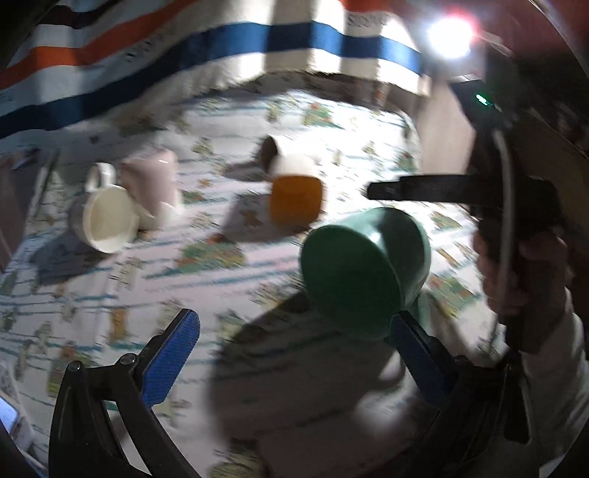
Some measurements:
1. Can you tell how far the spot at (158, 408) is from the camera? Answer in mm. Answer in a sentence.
The spot at (158, 408) lies at roughly 105mm from the camera.
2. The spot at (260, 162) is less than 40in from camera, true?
Yep.
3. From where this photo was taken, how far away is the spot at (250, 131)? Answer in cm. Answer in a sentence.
The spot at (250, 131) sits 42.4cm from the camera.
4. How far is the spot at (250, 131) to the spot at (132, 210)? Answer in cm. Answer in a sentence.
distance from the spot at (250, 131) to the spot at (132, 210) is roughly 29.6cm
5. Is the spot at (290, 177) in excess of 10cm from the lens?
Yep.
